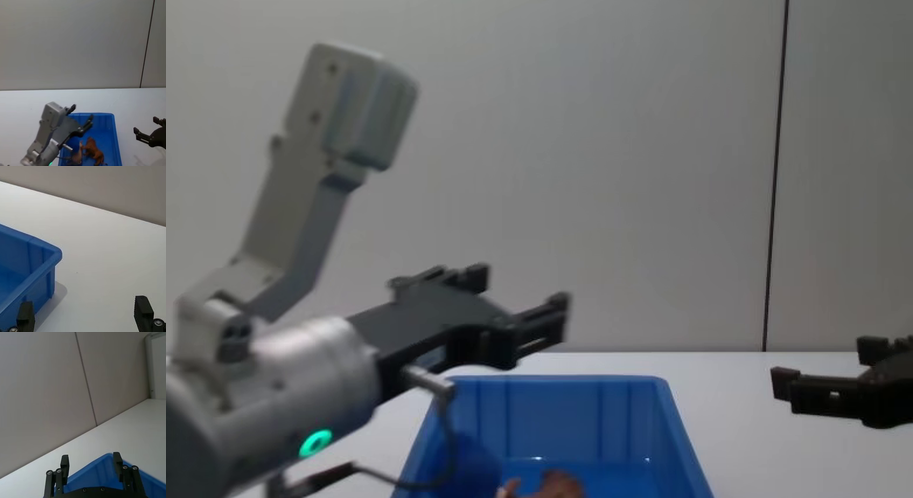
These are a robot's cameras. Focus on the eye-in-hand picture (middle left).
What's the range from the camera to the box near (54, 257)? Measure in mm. approx. 296 millimeters
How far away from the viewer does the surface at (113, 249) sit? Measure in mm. approx. 440 millimeters
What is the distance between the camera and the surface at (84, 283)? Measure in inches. approx. 14.5 inches
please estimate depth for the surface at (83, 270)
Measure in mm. approx. 391 millimeters
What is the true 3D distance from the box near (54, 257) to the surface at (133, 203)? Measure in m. approx. 0.291 meters
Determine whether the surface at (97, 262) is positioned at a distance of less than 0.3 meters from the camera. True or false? false
